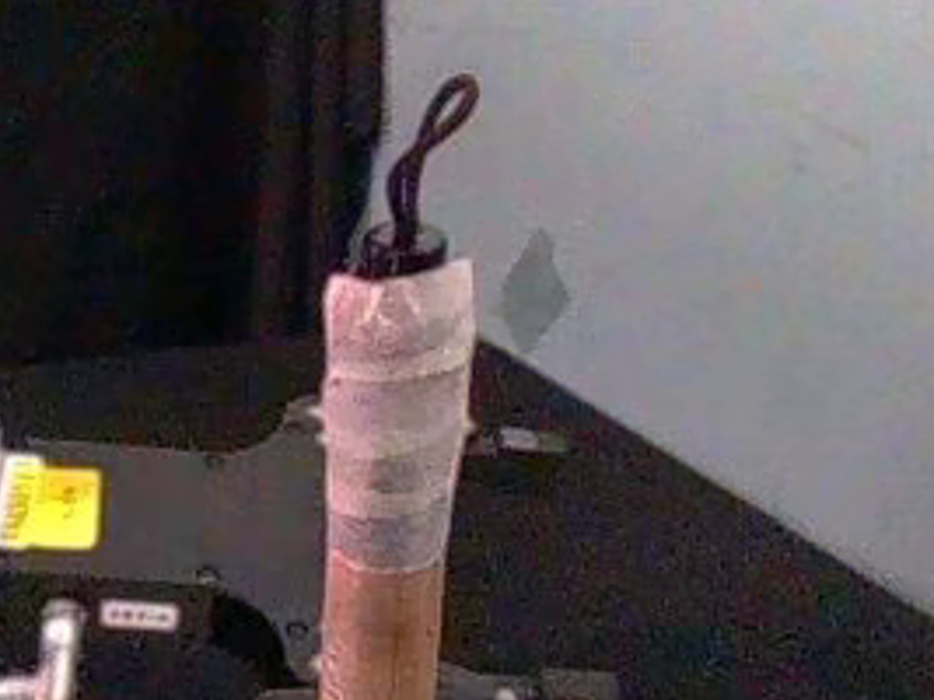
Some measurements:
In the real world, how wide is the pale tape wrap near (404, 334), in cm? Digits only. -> 1.3
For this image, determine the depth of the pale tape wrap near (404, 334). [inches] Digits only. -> 4.6
